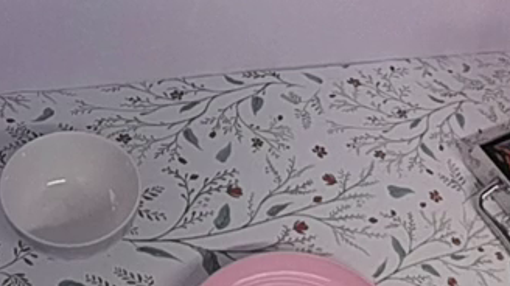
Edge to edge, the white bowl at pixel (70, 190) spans 114 mm.
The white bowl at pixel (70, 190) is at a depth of 455 mm.
